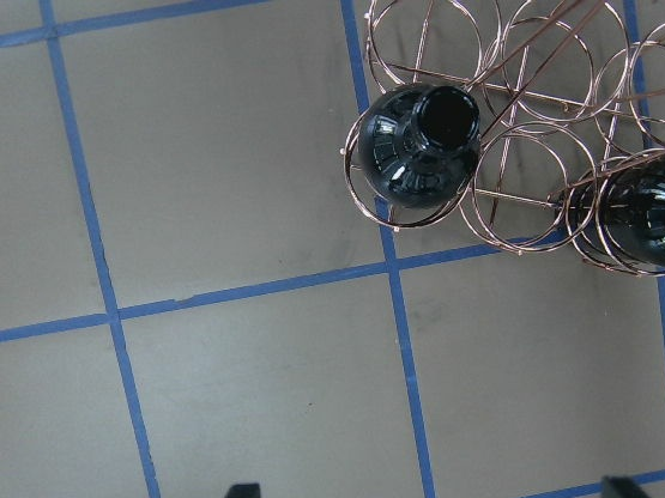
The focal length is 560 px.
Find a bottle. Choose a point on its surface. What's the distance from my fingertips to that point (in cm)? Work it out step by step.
Where the fingertips would meet: at (426, 487), depth: about 16.0 cm
Bottle: at (419, 134), depth: about 22.6 cm
Ahead = object depth - fingertip depth = 22.6 - 16.0 = 6.6 cm
Right of the fingertips: about 0.2 cm
Down from the fingertips: about -12.0 cm
Straight-line distance = sqrt(ahead^2 + right^2 + down^2) = sqrt(6.6^2 + 0.2^2 + (-12.0)^2) = 13.7 cm
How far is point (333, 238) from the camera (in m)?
0.480
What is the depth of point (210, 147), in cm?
46.6
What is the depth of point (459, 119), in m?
0.224
